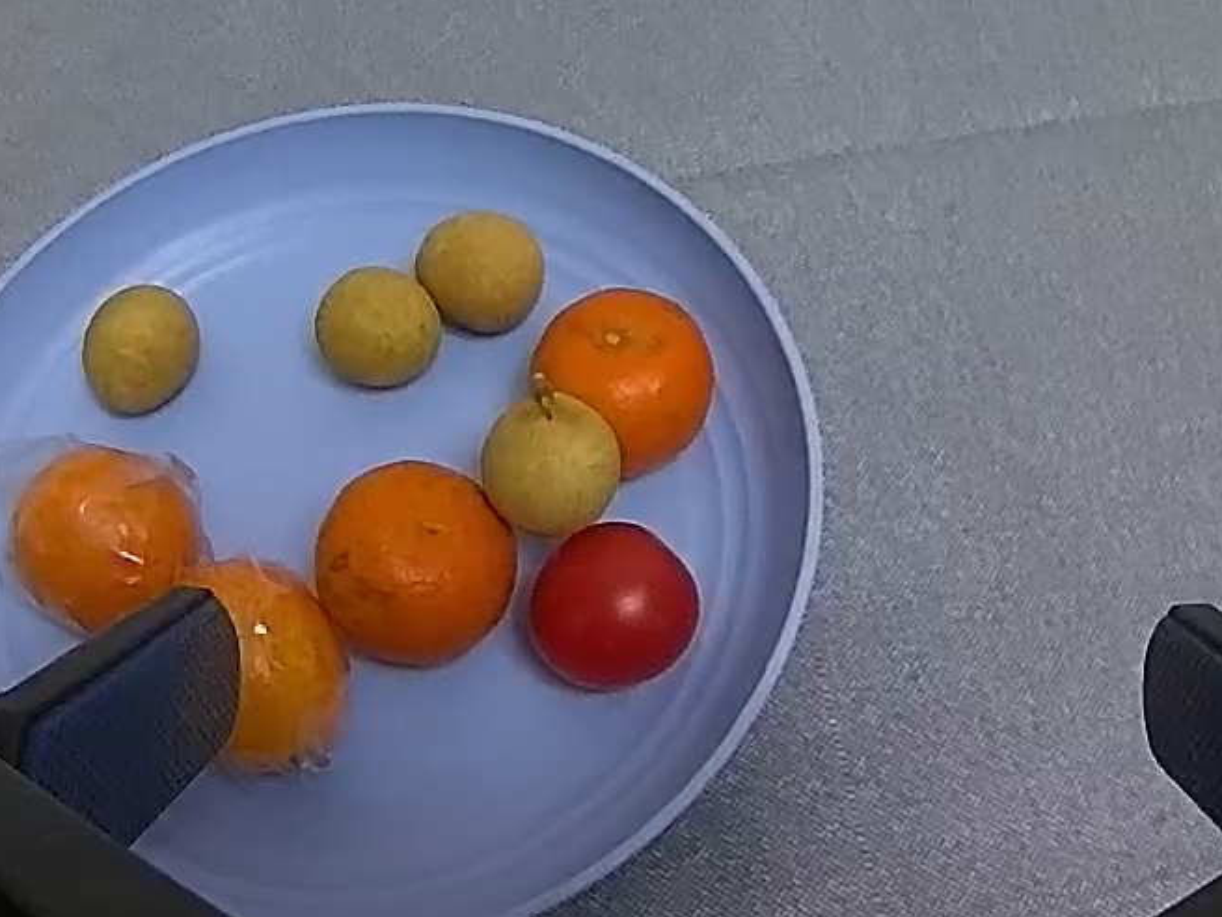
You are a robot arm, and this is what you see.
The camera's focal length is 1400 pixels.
(1) If this photo were rotated 90 degrees clockwise, would the small yellow fruit at (474, 263) be above or below the yellow-green fruit at (142, 338)?
Solution: below
(2) Should a person facing the camera turn right to look at the orange at (410, 548)?
Solution: yes
(3) In a mirrored, selfie-style preview of this shot, which way from the small yellow fruit at (474, 263) is the yellow-green fruit at (142, 338): left or right?
Solution: right
